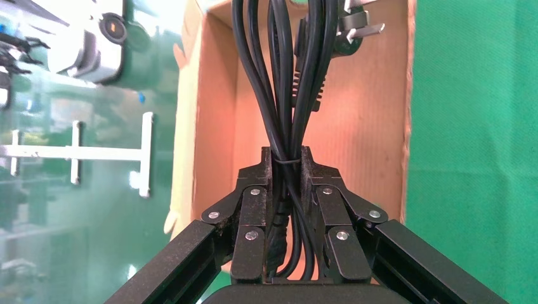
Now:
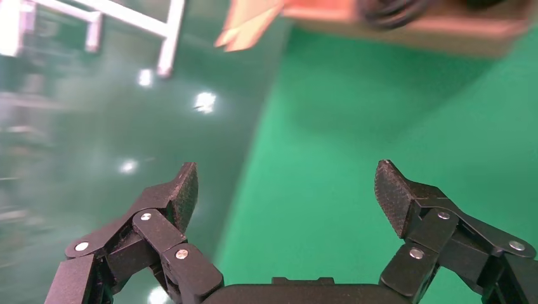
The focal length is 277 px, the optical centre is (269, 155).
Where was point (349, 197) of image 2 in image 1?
out of view
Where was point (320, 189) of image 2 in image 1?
out of view
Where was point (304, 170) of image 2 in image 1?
out of view
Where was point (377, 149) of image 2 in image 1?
out of view
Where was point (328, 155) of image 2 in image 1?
out of view
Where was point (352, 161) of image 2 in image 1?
out of view
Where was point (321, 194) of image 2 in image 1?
out of view
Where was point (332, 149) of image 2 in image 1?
out of view
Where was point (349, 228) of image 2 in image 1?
out of view
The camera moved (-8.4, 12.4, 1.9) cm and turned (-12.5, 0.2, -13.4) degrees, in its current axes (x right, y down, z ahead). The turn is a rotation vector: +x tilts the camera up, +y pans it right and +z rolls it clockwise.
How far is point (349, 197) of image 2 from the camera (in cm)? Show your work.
In image 1: out of view, so can't triangulate
Estimated depth ≈ 28.4 cm
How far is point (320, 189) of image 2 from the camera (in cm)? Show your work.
In image 1: out of view, so can't triangulate
Estimated depth ≈ 30.2 cm
